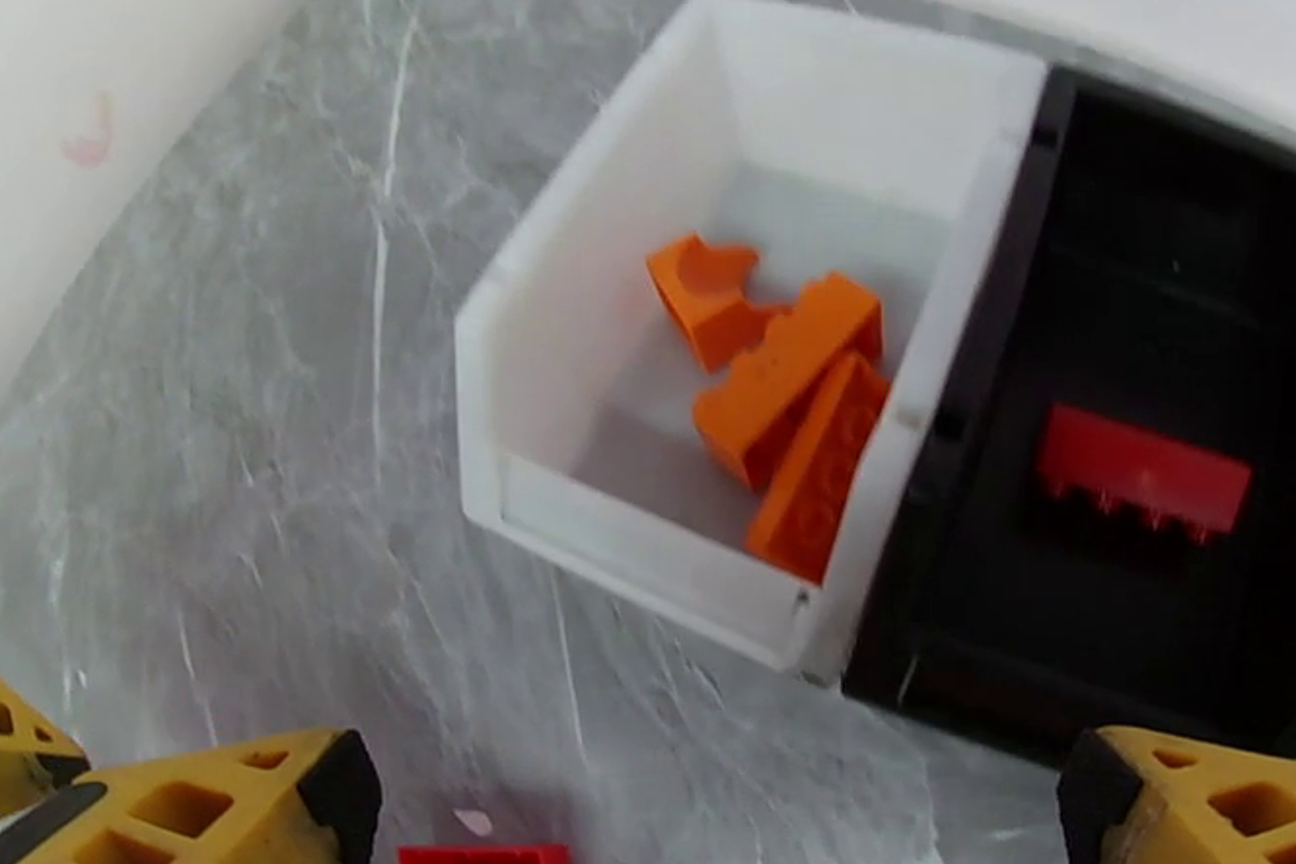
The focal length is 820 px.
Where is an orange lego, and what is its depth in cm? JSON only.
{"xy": [748, 417], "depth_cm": 22.9}
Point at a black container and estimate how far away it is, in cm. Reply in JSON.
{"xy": [1189, 285], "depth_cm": 24.5}
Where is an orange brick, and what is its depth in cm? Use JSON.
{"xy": [699, 277], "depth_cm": 26.3}
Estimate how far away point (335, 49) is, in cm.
43.3
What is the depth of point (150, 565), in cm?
28.7
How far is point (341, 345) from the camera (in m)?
0.317
